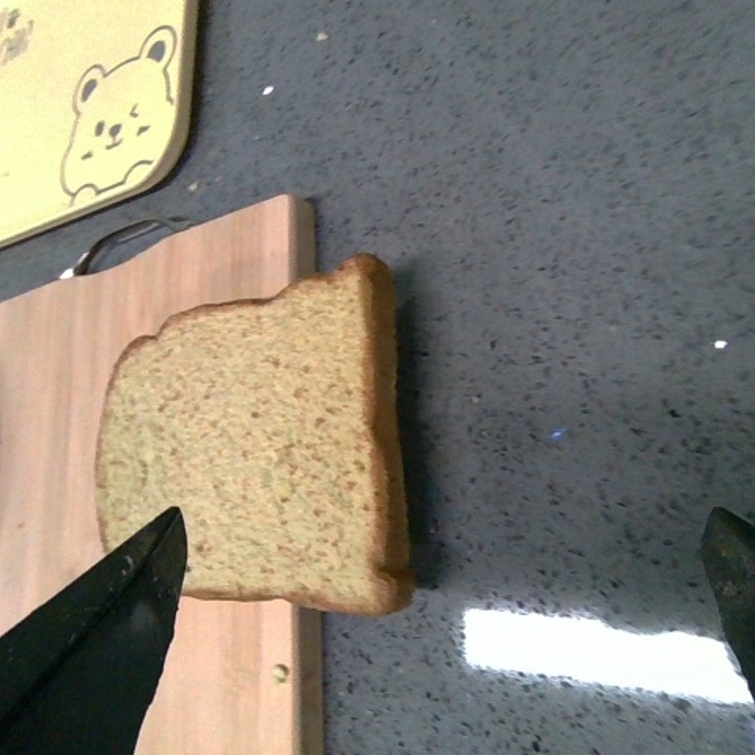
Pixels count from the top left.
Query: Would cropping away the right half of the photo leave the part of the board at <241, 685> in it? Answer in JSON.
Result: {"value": "yes"}
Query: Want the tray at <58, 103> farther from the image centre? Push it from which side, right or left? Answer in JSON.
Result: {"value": "right"}
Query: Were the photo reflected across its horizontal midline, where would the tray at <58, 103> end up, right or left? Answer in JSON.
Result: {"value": "left"}
